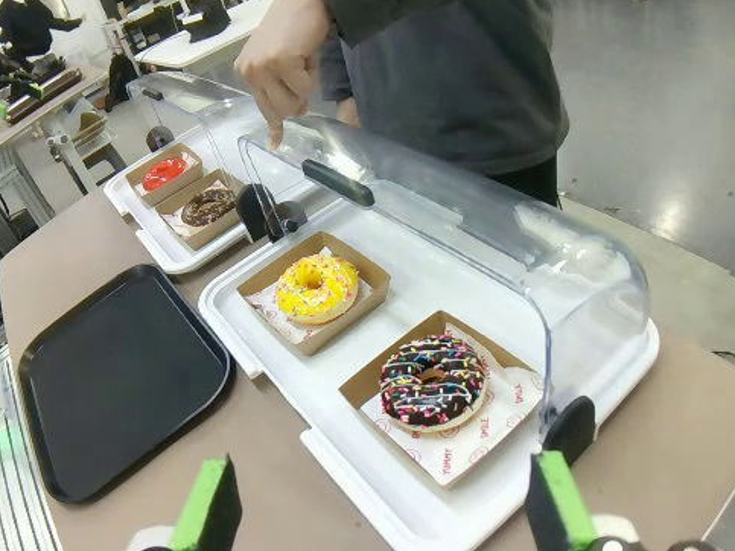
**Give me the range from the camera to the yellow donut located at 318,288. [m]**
0.586 metres

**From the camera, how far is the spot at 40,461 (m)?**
0.535 metres

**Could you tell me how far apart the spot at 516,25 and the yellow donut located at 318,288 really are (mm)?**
391 millimetres

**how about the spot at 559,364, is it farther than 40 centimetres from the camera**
no

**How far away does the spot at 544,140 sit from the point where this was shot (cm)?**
71.7 centimetres

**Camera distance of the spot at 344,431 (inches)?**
18.8 inches

